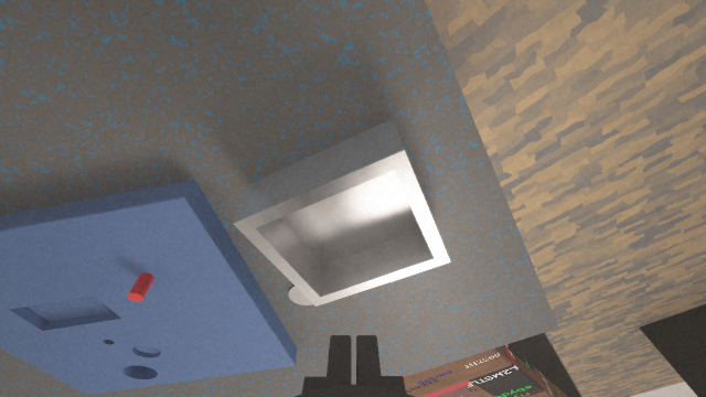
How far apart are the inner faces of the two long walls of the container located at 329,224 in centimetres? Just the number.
5.7
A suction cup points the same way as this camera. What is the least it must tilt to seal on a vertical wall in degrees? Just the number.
52
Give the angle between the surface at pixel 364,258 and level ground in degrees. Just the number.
90
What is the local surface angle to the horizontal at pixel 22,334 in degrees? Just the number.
0
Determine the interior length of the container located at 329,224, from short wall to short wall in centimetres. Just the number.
6.3
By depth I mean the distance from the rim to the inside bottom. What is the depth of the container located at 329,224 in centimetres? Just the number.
2.2
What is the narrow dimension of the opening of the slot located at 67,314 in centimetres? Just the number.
2.4
